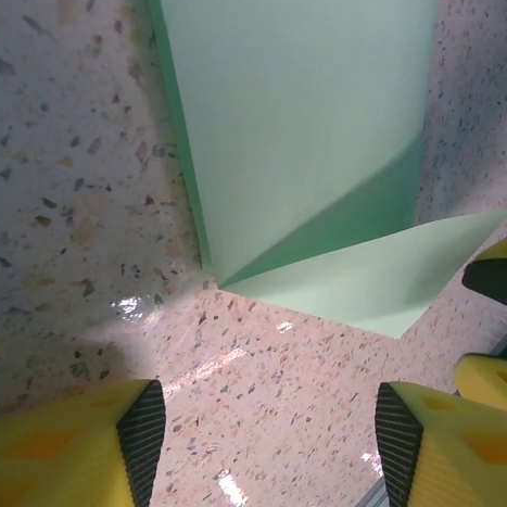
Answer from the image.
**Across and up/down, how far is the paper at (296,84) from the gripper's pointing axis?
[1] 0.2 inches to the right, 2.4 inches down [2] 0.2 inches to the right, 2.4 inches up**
[2] 0.2 inches to the right, 2.4 inches up

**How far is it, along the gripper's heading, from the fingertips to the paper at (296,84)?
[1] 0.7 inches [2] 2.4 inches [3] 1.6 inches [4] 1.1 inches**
[3] 1.6 inches

